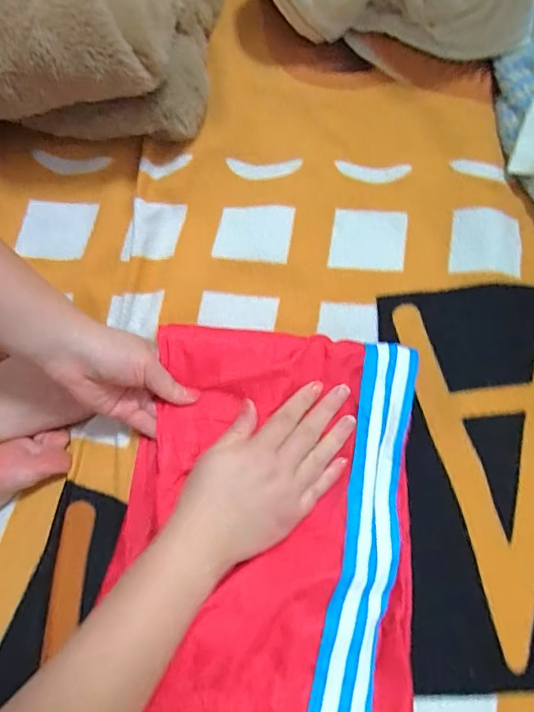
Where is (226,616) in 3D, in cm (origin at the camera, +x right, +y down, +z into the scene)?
(-2.8, 17.9, 33.0)

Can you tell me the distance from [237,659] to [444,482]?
207 millimetres

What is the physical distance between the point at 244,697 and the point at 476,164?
0.471m

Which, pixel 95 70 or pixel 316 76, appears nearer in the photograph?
pixel 95 70

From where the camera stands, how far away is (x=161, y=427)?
376 mm

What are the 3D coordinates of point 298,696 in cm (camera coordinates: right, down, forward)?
(2.0, 22.5, 31.9)

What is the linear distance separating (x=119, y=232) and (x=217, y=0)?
26.9cm

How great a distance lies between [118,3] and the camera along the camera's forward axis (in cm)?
34.6

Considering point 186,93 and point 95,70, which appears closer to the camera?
point 95,70

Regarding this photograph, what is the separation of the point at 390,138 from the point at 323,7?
13.8 centimetres

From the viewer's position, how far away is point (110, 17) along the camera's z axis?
0.338 m

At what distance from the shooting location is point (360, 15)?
465mm

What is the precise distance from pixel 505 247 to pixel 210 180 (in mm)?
277

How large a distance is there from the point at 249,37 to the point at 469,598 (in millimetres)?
560

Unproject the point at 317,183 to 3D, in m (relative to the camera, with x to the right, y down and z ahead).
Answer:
(0.047, -0.165, 0.446)

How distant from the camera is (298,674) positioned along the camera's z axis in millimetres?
322

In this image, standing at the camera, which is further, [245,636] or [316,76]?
[316,76]

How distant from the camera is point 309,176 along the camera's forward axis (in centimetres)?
44.8

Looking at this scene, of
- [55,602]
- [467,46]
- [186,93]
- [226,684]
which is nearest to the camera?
[226,684]

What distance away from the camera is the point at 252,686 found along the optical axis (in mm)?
324

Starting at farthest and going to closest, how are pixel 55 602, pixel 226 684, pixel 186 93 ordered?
1. pixel 186 93
2. pixel 55 602
3. pixel 226 684

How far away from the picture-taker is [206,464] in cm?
34.3

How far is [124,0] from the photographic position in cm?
34.8
